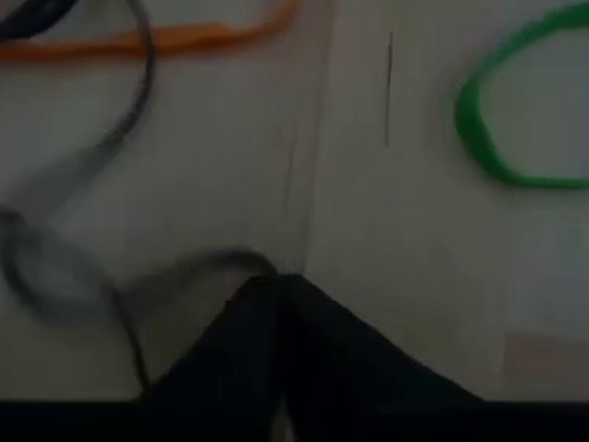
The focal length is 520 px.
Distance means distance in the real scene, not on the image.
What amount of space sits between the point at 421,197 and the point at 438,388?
0.049 meters

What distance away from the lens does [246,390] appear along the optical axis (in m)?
0.061

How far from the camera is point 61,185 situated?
106mm

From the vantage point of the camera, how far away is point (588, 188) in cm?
11.0

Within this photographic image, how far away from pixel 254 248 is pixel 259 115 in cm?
2.8

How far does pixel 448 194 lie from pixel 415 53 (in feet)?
0.098

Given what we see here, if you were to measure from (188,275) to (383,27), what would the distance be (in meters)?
0.066

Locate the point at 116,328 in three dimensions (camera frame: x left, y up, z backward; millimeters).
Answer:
(37, -22, -103)

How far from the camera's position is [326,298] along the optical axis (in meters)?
0.095

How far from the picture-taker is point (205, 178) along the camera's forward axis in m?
0.106

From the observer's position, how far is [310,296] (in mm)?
94

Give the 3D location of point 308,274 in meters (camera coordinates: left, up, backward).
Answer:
(-0.002, -0.010, -0.103)

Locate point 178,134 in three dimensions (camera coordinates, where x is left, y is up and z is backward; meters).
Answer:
(0.025, 0.018, -0.108)

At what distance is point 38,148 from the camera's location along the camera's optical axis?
0.107 m

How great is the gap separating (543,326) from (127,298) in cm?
8.2

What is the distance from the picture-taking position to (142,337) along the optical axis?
0.103 metres

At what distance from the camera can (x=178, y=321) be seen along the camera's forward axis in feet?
0.338

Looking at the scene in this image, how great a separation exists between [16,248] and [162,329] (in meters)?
0.037
